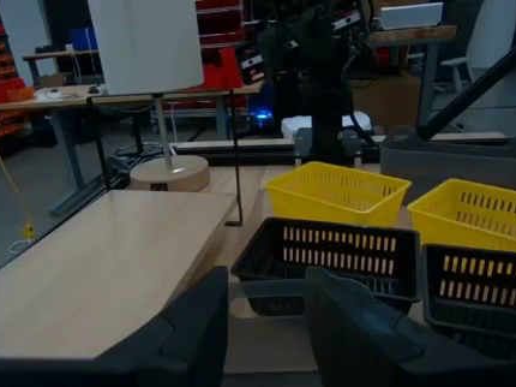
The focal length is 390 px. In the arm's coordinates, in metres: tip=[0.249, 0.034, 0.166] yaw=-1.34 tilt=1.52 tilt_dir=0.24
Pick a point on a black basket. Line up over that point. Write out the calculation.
Black basket: at (370, 254)
Going straight down, the gripper lands: below the image
Gap right in the image: about 0.114 m
Gap up in the image: about 0.265 m
Image right, in the arm's axes = (cos(yaw), sin(yaw)) = (cos(-1.34), sin(-1.34)) = (0.229, -0.973)
Image up, in the arm's axes = (-sin(yaw), cos(yaw)) = (0.973, 0.229)
Move = gap right * image right + gap up * image up = 0.114 * (0.229, -0.973) + 0.265 * (0.973, 0.229) = (0.284, -0.050) m
New position = tip + move = (0.249, 0.034) + (0.284, -0.050) = (0.533, -0.016) m
Length of the move = sqrt(0.284^2 + (-0.050)^2) = 0.288 m
Lined up already (within 0.02 m)? 0.288 >= 0.02, so no
